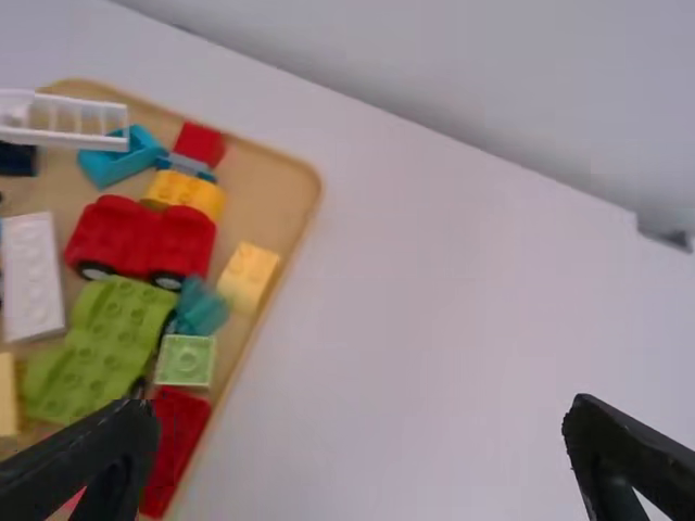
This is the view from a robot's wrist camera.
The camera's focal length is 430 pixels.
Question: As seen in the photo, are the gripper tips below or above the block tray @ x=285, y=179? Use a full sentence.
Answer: The gripper tips appear below the block tray @ x=285, y=179 in the photo.

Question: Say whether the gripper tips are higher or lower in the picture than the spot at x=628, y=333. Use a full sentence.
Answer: In the picture, the gripper tips appear lower than the spot at x=628, y=333.

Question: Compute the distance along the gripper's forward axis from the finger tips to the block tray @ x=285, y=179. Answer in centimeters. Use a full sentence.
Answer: The gripper's remaining advance to be level with the block tray @ x=285, y=179 is 31.3cm.

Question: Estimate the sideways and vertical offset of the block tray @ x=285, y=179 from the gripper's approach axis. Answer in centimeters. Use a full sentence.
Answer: Aligning the claw with the block tray @ x=285, y=179 in the gripper's frame takes 6.6cm to the left and 2.8cm down.

